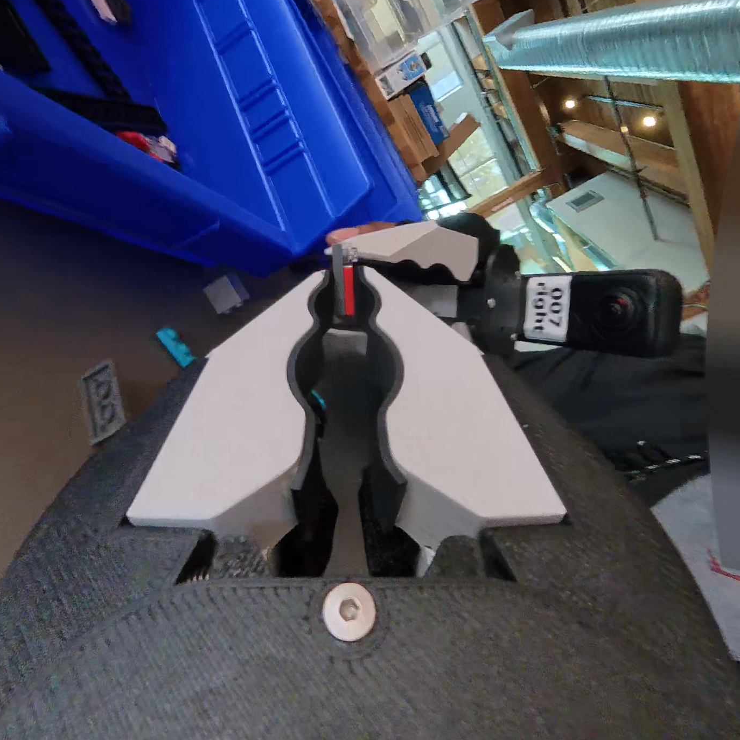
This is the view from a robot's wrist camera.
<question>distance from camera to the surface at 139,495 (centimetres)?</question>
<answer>7 cm</answer>
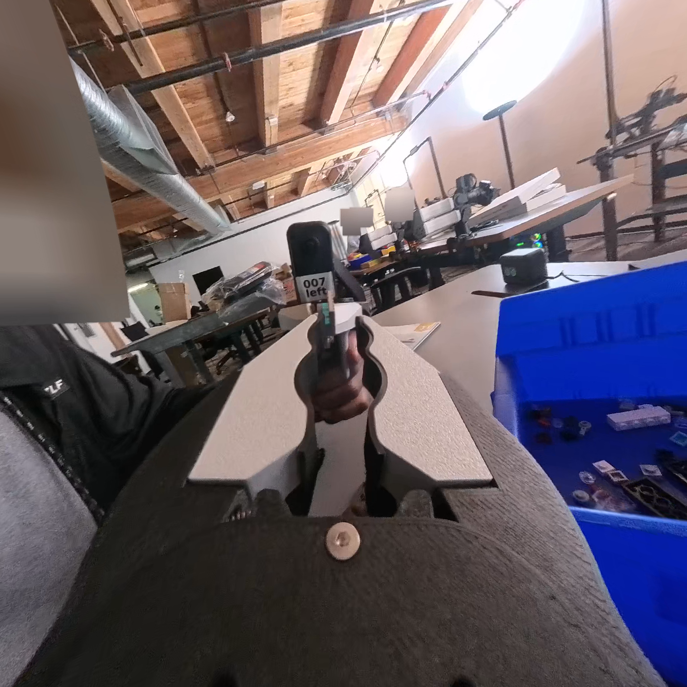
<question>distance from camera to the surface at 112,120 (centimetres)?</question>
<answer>227 cm</answer>
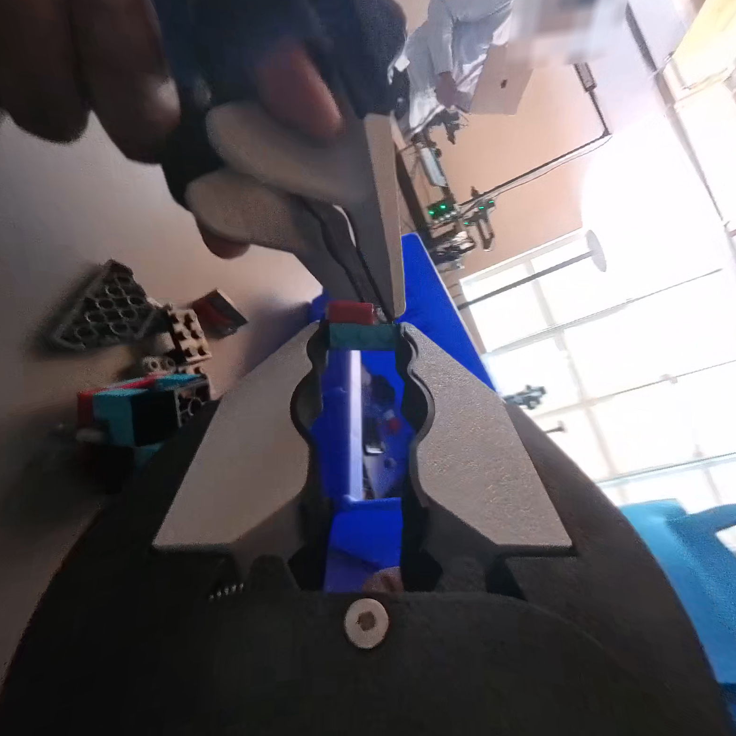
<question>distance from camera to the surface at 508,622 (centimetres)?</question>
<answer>5 cm</answer>
